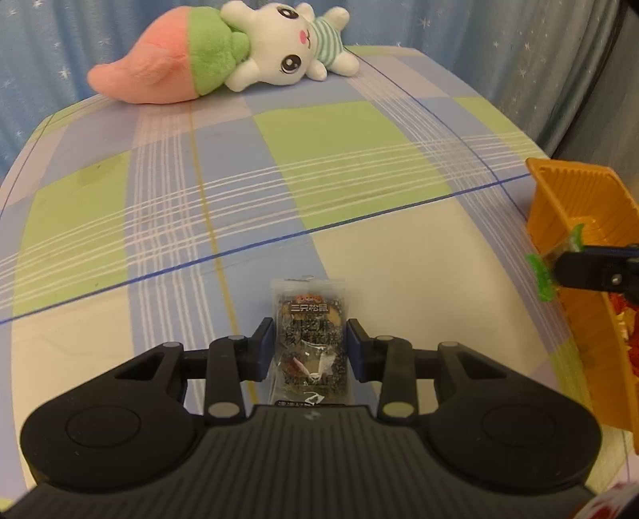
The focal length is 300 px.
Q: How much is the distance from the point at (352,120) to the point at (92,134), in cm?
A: 35 cm
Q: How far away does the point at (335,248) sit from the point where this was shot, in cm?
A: 22 cm
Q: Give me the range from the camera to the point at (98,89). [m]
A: 0.31 m
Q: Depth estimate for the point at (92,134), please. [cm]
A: 31 cm
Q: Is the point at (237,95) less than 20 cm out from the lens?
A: no
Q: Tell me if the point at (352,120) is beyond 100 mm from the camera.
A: yes
